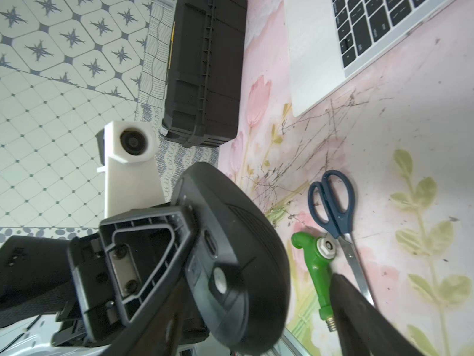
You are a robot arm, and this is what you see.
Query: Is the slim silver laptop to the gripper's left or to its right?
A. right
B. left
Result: A.
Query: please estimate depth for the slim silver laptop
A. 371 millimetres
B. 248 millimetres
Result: B.
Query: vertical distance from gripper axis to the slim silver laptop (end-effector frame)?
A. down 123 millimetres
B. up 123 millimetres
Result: B.
